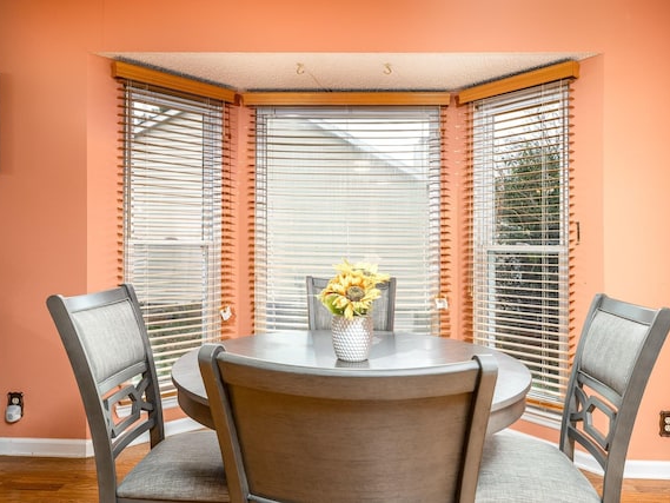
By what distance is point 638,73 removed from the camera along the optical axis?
2.45 m

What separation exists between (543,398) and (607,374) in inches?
58.0

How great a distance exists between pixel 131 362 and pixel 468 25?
231 cm

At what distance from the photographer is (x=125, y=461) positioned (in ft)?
8.77

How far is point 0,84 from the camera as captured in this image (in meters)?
2.71

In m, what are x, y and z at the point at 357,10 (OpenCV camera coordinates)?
(0.12, -1.30, 2.61)

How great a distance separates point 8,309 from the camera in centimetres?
272

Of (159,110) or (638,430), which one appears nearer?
(638,430)

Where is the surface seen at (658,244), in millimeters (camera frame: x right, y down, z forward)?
(1668, -37, 2434)

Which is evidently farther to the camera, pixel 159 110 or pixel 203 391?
pixel 159 110

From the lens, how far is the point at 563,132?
8.66 ft

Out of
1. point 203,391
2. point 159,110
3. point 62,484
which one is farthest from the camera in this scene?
point 159,110

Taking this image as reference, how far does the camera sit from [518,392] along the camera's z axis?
134 centimetres

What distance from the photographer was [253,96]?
3174 mm

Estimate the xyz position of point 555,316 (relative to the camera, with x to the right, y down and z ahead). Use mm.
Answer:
(1236, 363, 2671)

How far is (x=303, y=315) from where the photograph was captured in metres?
3.17

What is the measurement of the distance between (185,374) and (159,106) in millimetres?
1985

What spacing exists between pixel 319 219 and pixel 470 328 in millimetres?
1204

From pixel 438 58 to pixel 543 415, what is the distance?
6.88ft

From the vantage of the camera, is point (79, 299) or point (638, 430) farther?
point (638, 430)

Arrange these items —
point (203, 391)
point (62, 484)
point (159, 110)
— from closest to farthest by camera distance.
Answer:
point (203, 391), point (62, 484), point (159, 110)

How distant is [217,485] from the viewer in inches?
54.1

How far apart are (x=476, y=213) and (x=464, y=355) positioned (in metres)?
1.46
